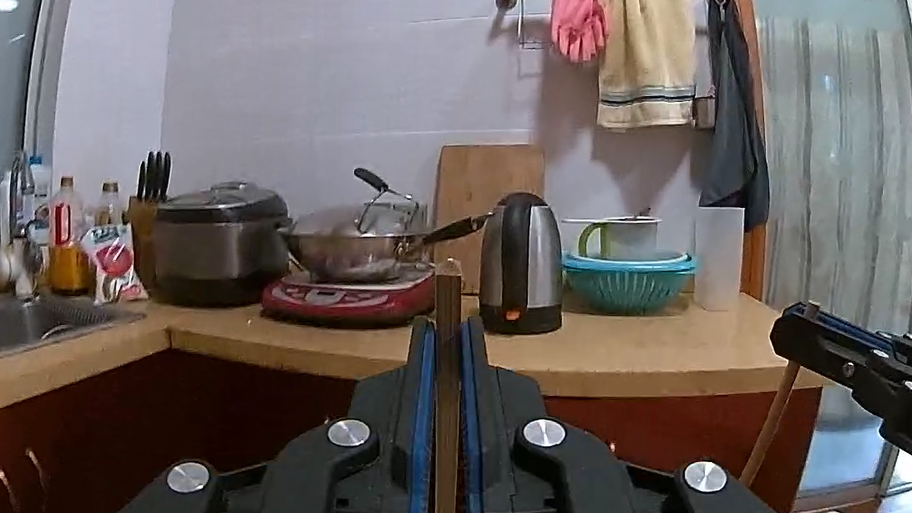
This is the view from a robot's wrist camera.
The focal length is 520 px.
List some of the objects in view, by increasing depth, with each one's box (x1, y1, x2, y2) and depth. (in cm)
1. electric kettle: [479, 192, 563, 334], 82.2 cm
2. red induction cooker: [261, 267, 434, 328], 89.1 cm
3. stainless steel wok: [281, 169, 490, 283], 93.5 cm
4. teal plastic basket: [563, 252, 697, 315], 93.5 cm
5. rice cooker: [152, 181, 291, 307], 94.8 cm
6. knife block: [125, 197, 158, 293], 107.3 cm
7. wooden cutting board: [434, 145, 545, 295], 123.6 cm

